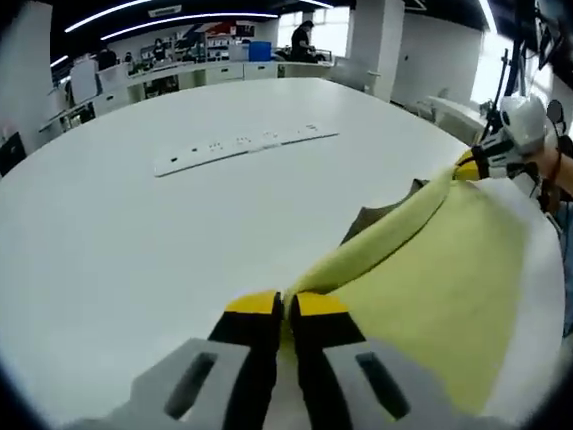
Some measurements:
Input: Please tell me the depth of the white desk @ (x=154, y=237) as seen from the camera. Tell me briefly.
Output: The depth is 15.7 cm.
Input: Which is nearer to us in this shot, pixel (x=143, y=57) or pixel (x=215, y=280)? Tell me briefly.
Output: Pixel (x=215, y=280) is closest.
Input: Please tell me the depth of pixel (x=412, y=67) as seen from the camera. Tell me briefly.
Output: Depth: 312.7 cm.
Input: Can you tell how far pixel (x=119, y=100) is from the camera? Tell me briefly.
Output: Approximately 115.9 cm.
